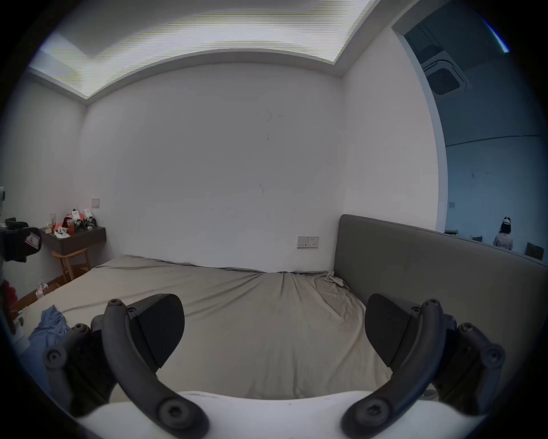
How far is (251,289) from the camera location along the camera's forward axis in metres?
0.968

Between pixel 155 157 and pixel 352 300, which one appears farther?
pixel 155 157

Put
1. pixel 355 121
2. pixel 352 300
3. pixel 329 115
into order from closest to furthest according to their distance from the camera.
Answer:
pixel 352 300 → pixel 355 121 → pixel 329 115

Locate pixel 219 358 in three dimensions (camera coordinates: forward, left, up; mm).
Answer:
(425, 195, -498)

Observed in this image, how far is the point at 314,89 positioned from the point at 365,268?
146.6 centimetres

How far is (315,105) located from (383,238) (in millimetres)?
1150

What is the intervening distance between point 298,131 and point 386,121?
2.166ft

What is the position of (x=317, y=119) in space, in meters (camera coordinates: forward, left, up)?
(1.139, -0.358, 0.828)

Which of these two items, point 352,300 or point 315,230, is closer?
point 352,300

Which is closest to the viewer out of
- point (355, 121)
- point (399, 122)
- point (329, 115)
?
point (399, 122)

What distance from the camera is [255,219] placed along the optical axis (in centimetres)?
120.1

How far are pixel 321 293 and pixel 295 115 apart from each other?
132.7 cm

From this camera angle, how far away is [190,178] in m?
1.110

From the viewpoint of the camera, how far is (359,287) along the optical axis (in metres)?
0.874

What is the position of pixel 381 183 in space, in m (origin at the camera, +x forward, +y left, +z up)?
(0.826, -0.648, 0.217)

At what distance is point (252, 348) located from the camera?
0.499 m

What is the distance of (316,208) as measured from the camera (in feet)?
4.058

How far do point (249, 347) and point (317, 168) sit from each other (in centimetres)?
121.4

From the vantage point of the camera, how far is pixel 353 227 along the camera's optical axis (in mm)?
1024

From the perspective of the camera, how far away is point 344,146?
1.189 meters

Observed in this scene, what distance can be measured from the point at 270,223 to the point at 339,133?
95.2 centimetres

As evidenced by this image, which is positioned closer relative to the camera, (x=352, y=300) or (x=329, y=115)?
(x=352, y=300)

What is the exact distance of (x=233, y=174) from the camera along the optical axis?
114.1 cm
